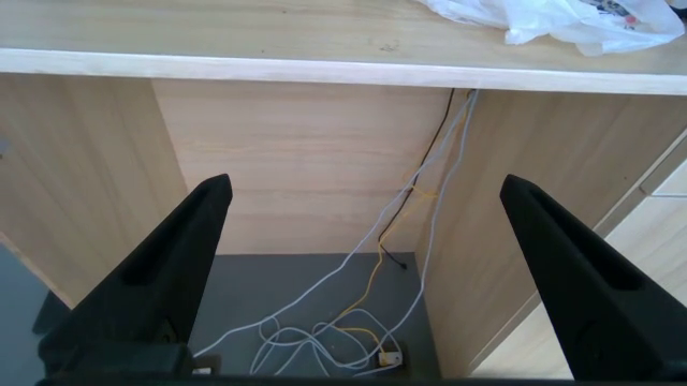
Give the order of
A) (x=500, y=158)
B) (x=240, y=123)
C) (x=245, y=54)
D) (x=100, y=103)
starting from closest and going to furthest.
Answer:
(x=245, y=54), (x=100, y=103), (x=500, y=158), (x=240, y=123)

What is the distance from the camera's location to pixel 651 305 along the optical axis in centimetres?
7.7

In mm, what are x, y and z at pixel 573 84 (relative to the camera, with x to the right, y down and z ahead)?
(187, -96, 284)

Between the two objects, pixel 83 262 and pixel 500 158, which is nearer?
pixel 83 262

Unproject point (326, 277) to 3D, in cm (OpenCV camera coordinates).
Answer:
(-5.7, 25.9, 121.7)

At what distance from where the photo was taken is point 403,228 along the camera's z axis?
3.966 feet

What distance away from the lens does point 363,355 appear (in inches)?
42.34

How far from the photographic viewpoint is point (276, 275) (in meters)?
1.211

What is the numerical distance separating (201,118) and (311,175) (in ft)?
1.078

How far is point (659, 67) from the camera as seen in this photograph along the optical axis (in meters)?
0.295

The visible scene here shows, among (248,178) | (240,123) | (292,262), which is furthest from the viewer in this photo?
(292,262)

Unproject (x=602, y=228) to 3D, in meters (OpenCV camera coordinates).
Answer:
(0.366, 0.037, 0.494)

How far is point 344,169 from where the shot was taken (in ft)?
3.321

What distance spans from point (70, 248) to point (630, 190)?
0.841m

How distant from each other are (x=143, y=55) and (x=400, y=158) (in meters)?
0.801

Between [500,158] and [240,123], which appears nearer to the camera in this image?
[500,158]

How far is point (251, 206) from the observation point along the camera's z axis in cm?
109.7

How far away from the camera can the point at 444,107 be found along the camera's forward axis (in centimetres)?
88.0

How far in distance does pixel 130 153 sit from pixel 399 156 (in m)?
0.654

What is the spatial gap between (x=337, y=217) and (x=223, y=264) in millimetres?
434

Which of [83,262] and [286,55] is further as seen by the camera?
[83,262]

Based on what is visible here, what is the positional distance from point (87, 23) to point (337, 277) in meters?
1.034

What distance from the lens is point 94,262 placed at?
2.123ft
